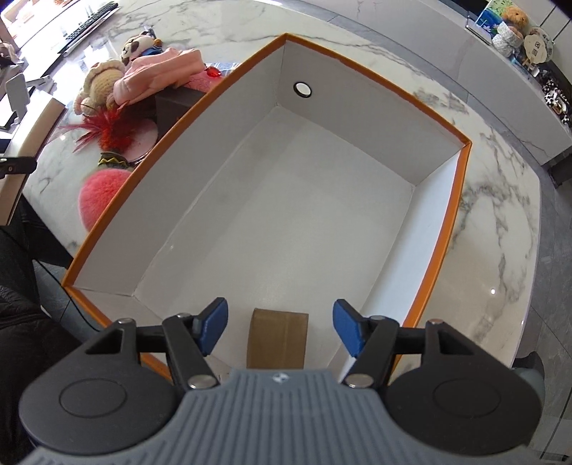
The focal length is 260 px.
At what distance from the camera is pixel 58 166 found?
0.927 ft

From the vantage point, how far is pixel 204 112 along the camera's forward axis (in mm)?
207

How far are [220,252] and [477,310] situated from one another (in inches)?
13.41

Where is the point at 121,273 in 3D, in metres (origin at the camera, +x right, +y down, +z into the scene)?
(-0.150, 0.030, 0.220)

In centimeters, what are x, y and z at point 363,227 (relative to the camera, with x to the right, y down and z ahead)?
(9.3, -1.5, 29.3)

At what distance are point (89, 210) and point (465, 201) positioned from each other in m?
0.473

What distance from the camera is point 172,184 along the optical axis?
0.746 ft

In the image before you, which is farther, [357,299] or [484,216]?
[484,216]

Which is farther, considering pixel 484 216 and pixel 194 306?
pixel 484 216

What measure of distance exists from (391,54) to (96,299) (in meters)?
0.589

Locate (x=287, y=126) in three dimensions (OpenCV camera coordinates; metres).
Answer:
(0.009, -0.142, 0.312)

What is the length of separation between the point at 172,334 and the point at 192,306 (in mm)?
189

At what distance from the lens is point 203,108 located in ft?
0.661

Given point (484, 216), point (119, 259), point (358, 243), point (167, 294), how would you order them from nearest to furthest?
point (119, 259)
point (167, 294)
point (358, 243)
point (484, 216)

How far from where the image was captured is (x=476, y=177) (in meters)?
0.337

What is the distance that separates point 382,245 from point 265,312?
0.150 m

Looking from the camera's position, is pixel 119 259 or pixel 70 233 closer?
pixel 119 259

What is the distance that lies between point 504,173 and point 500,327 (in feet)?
0.900

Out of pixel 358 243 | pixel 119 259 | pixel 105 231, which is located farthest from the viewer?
pixel 358 243

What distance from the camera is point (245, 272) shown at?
0.271 meters

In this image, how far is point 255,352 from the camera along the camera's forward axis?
0.231 meters

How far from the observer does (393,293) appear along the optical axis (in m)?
0.218

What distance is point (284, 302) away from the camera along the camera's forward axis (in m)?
0.267
